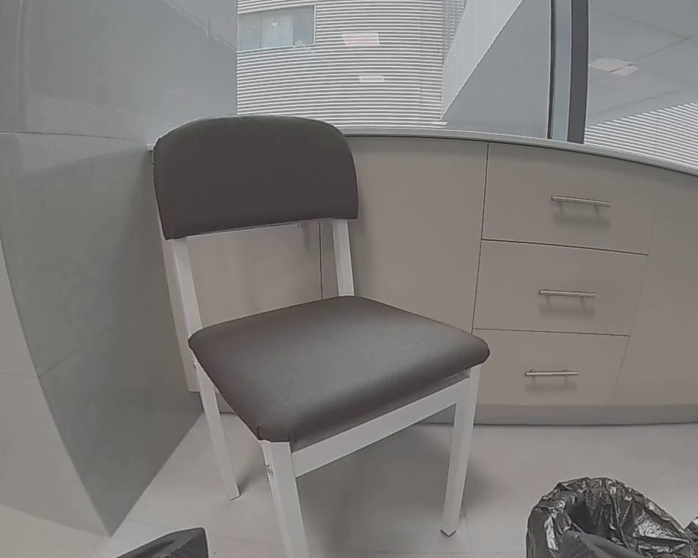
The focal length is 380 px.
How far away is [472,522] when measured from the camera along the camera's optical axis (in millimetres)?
687

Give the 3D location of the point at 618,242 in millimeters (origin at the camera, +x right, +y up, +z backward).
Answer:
(651, 111, -811)

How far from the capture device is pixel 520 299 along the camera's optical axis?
0.882 meters

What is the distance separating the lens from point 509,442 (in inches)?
37.61

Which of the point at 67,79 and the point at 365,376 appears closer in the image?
the point at 365,376

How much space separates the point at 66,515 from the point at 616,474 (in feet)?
4.429

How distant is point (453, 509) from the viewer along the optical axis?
0.639 m

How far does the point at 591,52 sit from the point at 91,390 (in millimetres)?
1712

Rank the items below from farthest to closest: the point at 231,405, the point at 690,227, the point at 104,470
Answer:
1. the point at 690,227
2. the point at 104,470
3. the point at 231,405

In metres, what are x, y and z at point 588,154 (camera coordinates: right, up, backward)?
(0.538, 0.306, -0.775)

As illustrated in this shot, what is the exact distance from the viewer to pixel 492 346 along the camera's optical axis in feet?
3.027

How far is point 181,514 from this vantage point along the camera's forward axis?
718mm

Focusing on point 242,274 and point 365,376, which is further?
point 242,274

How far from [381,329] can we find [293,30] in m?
1.324

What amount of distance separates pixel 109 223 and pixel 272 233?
0.366m

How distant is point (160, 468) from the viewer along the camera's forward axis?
0.865 metres

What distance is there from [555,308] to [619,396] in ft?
1.214

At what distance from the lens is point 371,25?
4.358 ft

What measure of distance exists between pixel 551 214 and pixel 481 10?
0.943m

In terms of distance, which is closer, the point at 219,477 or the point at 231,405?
the point at 231,405

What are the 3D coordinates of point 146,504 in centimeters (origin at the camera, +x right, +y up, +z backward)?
(-49.2, -50.8, -74.0)

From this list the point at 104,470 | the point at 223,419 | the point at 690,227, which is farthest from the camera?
the point at 223,419

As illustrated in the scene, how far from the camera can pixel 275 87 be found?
1.432 meters
